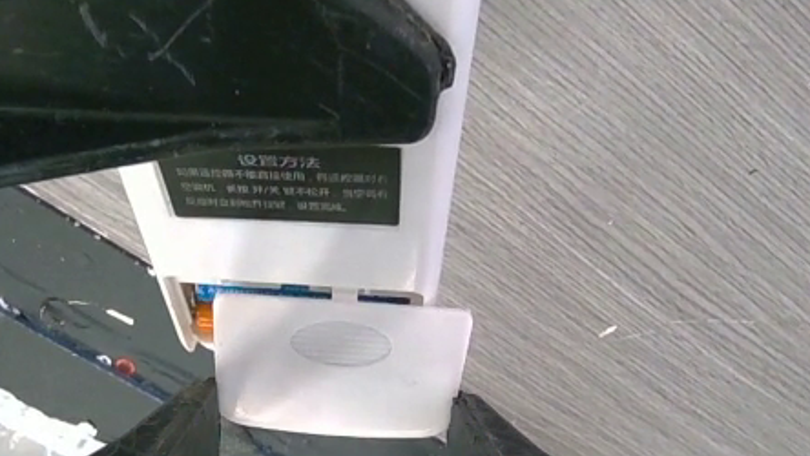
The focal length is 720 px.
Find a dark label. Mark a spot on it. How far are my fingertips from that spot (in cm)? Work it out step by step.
Where the fingertips would meet: at (334, 397), depth ≈ 14.9 cm
Dark label: at (327, 185), depth ≈ 11.3 cm
Forward = object depth - fingertip depth = 11.3 - 14.9 = -3.6 cm
Right of the fingertips ≈ 0.0 cm
Down from the fingertips ≈ -3.8 cm
Straight-line distance = √(forward² + right² + down²) = √((-3.6)² + 0.0² + (-3.8)²) = 5.2 cm
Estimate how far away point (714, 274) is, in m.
0.302
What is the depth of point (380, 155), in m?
0.108
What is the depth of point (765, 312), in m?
0.310
